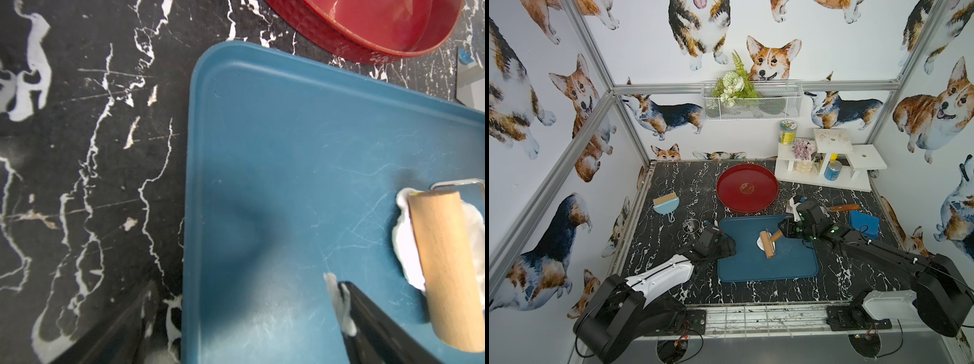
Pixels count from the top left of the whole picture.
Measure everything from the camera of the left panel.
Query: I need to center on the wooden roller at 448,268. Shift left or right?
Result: Right
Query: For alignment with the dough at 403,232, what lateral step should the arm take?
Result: Right: 12.6cm
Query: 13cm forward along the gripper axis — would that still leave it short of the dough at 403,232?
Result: No
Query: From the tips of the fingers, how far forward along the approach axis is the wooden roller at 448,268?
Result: 4.1cm
